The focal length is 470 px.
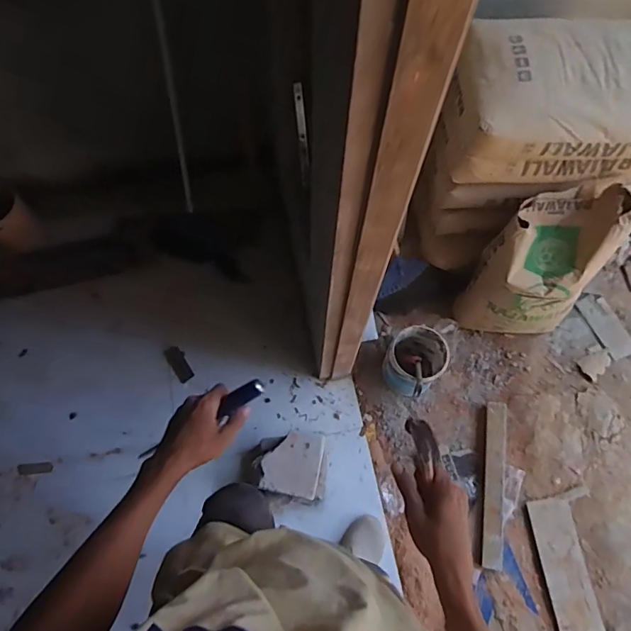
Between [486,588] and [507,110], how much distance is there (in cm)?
131.6

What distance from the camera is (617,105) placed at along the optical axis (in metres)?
1.149

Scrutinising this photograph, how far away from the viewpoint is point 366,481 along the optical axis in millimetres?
1474

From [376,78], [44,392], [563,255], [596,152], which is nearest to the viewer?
[376,78]

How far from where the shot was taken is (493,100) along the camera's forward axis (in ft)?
3.826

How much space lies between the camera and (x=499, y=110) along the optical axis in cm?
116.1

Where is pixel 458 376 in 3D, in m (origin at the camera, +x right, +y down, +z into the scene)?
(0.487, 0.207, 1.617)

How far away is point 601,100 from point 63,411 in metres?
1.765

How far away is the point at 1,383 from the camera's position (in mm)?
1521

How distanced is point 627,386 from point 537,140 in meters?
0.993

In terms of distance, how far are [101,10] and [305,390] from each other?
123.1 centimetres

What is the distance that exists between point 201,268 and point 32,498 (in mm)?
878

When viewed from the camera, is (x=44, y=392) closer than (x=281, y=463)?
No

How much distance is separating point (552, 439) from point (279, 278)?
3.366 feet

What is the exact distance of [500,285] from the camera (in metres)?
1.444

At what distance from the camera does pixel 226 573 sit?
1.447ft

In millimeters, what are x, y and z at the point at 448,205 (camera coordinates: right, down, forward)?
(400, -330, 1427)

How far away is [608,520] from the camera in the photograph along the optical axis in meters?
1.424

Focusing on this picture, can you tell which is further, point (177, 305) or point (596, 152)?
point (177, 305)

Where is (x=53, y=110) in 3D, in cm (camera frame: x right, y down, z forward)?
(-78.6, -61.6, 142.2)

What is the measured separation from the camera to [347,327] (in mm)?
1114

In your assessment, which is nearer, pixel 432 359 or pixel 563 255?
pixel 563 255

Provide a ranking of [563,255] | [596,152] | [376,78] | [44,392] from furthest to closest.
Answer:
[44,392]
[563,255]
[596,152]
[376,78]
